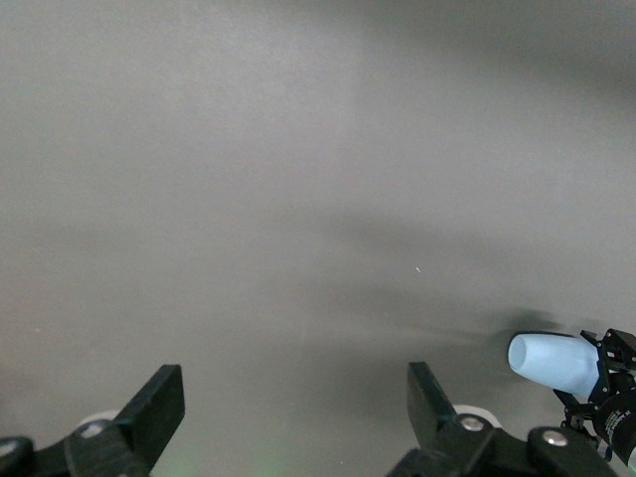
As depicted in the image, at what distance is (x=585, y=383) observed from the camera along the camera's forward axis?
0.485 meters

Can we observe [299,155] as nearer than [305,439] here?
Yes

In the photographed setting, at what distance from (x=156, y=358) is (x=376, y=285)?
339 millimetres

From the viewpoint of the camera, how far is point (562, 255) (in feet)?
1.702

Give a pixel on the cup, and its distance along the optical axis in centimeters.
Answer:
[552, 361], 50.3 centimeters

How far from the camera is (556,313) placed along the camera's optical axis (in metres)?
0.545

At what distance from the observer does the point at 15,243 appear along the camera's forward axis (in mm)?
513

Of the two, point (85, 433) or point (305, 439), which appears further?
point (305, 439)

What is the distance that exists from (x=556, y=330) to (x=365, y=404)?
11.89 inches

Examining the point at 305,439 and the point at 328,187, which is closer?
the point at 328,187

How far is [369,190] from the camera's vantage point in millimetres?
492

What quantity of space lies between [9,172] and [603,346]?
788 mm

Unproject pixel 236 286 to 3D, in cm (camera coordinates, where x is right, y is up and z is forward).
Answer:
(-11.7, -6.0, 53.1)

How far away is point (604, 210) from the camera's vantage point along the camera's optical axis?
19.67 inches

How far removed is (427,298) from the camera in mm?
537

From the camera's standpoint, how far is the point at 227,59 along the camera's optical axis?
447mm

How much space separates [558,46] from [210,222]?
47.1cm

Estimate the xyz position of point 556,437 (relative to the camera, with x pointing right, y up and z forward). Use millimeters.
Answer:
(59, -49, 95)
